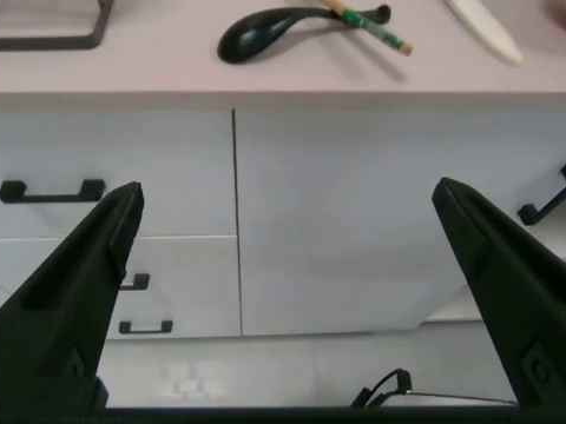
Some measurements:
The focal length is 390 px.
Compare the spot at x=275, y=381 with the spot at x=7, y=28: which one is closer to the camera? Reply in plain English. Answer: Looking at the spot at x=275, y=381 and the spot at x=7, y=28, the camera sits closer to the spot at x=7, y=28.
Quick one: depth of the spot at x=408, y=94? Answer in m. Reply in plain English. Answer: The z-distance from the camera to the spot at x=408, y=94 is 0.298m.
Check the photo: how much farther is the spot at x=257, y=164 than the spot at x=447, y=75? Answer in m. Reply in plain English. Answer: Seen from the camera, the spot at x=257, y=164 lies further off than the spot at x=447, y=75 by about 0.059m.
